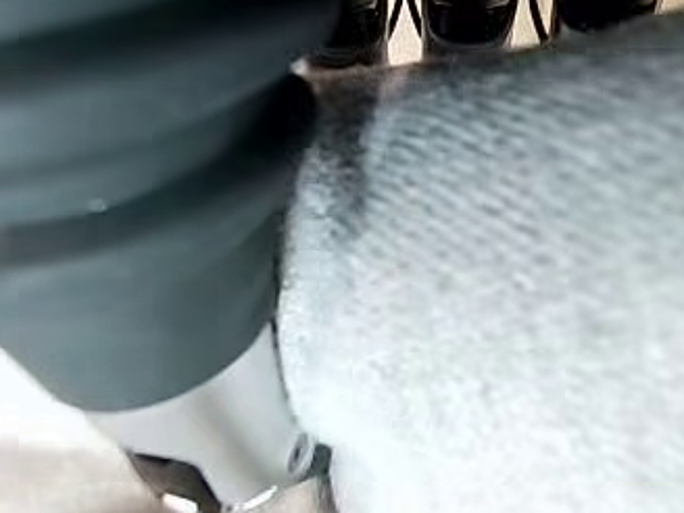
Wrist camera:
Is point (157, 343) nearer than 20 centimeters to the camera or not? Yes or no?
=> yes
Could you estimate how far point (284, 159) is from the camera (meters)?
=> 0.070
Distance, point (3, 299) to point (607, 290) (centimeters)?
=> 5.9
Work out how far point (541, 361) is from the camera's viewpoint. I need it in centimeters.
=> 6.7
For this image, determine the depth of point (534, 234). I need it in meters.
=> 0.067
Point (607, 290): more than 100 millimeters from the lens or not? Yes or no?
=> no
